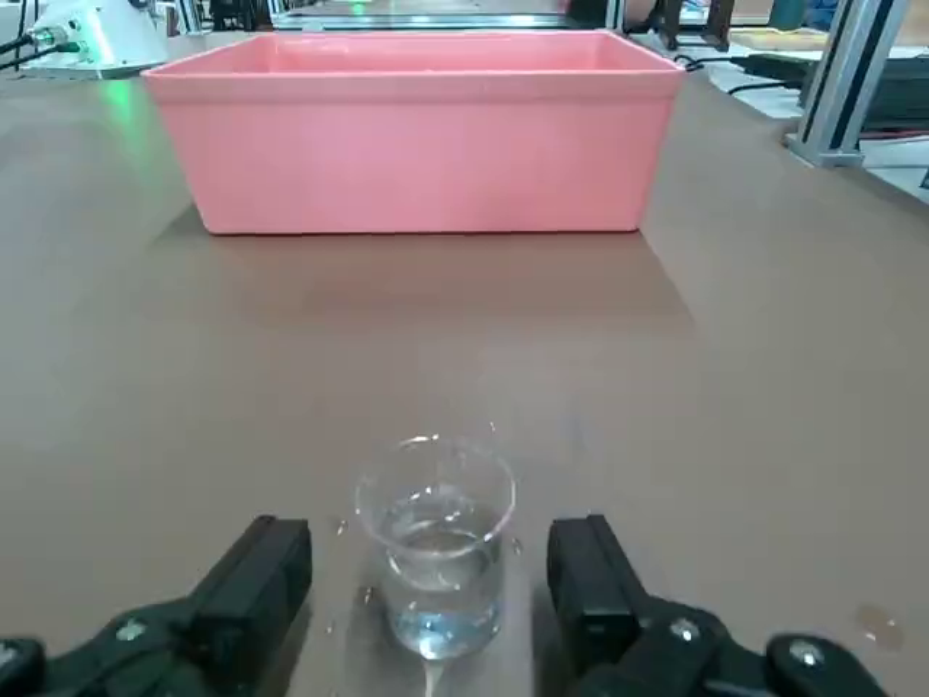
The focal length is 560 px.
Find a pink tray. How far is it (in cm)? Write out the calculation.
Location: (414, 138)
Opposite edges: (171, 133), (666, 129)
Apparent size = √((666 − 171)² + (133 − 129)²) = 495 px
Actual size ≈ 30.0 cm
Distance from the camera = focal length × actual size / apparent size = 560 × 30.0 / 495 = 33.9 cm
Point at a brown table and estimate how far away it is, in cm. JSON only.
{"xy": [755, 378], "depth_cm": 25.3}
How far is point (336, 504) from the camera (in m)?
0.195
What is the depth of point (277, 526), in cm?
13.7
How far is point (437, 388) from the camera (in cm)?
24.8
